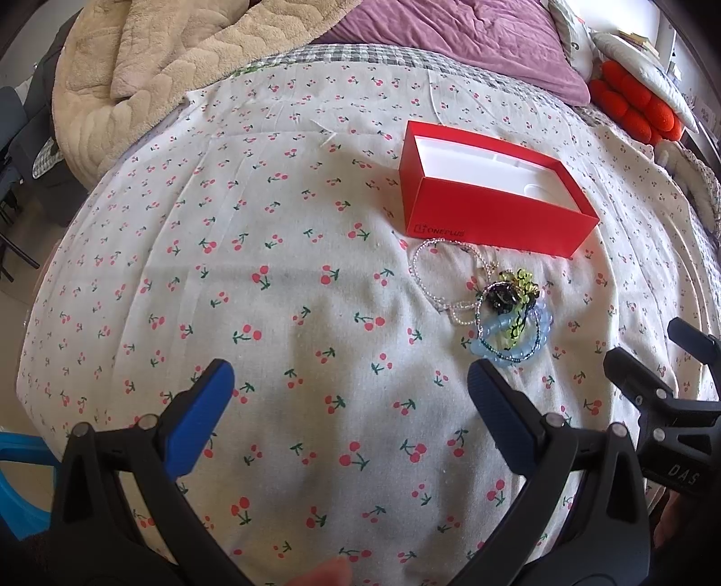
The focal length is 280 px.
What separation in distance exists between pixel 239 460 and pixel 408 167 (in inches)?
9.50

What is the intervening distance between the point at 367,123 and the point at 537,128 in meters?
0.309

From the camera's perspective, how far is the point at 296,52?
37.6 cm

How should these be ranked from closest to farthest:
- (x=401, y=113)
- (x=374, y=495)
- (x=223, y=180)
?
(x=374, y=495) → (x=223, y=180) → (x=401, y=113)

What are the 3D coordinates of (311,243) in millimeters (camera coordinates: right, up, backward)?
(-27, 29, -197)

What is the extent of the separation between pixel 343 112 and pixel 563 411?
0.369 metres

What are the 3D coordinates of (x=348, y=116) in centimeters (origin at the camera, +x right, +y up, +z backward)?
(-0.1, 19.8, -28.6)

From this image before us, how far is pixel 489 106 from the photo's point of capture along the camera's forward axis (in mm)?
333

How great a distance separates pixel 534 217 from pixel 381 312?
0.472 feet

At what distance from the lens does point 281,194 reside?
0.738 feet

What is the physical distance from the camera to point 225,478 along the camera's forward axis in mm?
118

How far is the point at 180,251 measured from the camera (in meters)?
0.200

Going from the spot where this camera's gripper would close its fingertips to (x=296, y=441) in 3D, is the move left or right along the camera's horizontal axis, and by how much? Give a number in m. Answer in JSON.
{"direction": "left", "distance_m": 0.028}

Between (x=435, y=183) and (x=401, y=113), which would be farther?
(x=401, y=113)

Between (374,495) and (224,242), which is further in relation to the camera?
(224,242)

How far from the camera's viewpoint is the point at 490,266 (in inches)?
7.90

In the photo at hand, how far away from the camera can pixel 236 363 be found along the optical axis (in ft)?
0.508

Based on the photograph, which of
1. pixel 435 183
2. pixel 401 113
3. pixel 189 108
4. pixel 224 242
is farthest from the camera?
pixel 189 108

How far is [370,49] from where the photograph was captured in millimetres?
379

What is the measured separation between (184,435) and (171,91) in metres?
0.538

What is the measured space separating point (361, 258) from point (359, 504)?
0.155 meters

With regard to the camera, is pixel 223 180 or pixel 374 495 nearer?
pixel 374 495

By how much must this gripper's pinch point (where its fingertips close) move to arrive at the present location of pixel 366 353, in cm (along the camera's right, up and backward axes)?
(1.0, -0.6, -2.7)

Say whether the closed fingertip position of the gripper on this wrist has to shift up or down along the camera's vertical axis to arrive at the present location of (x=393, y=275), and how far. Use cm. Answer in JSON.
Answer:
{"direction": "up", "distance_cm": 4.1}

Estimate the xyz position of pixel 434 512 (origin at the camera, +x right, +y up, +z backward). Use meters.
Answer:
(0.049, -0.130, -0.112)

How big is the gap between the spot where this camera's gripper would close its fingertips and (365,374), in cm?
2.8

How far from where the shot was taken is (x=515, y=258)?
20.3cm
